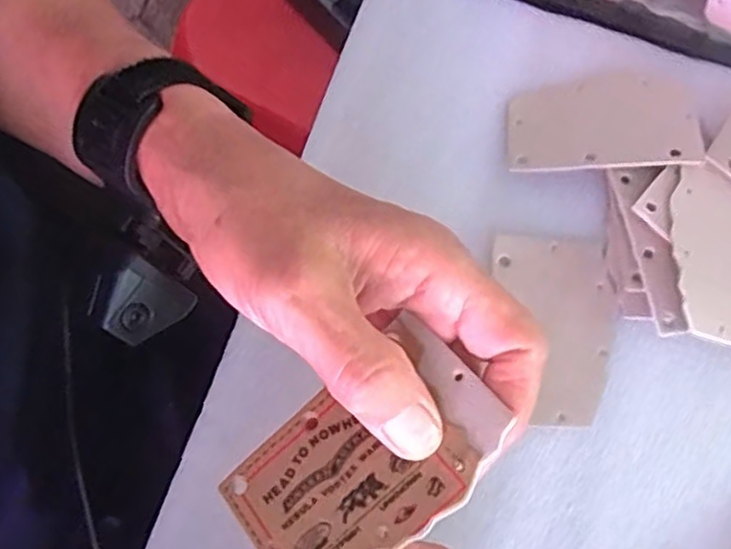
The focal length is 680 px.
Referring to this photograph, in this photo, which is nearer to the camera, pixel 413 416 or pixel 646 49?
pixel 413 416

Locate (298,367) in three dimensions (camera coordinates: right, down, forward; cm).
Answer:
(-2.8, 3.9, 28.5)

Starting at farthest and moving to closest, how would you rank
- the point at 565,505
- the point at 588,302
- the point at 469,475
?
the point at 588,302 > the point at 565,505 > the point at 469,475

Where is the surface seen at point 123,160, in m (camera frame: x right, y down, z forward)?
(-0.082, -0.038, 0.239)

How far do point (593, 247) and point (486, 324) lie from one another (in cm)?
13.1

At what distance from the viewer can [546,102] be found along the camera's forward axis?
0.329m

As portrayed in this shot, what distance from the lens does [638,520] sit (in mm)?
274

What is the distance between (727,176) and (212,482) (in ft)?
0.851

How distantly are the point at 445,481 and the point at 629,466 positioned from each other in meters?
0.125

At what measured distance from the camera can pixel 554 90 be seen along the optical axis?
332 mm

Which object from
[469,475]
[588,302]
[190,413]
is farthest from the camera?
[190,413]

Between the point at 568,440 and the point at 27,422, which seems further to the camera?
the point at 27,422

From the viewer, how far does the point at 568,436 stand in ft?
0.936

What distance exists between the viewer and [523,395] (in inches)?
7.83

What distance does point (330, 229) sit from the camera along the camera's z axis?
0.201 meters

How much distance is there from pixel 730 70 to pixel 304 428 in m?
0.284

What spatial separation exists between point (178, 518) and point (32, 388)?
0.104 m

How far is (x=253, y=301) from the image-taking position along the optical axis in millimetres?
195

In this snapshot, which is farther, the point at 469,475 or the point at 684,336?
the point at 684,336

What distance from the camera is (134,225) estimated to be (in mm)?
255

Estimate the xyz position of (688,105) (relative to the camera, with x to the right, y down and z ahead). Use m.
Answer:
(0.153, -0.079, 0.324)

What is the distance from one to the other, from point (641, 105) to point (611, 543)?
7.80 inches

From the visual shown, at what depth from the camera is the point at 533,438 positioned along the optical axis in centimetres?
28.4
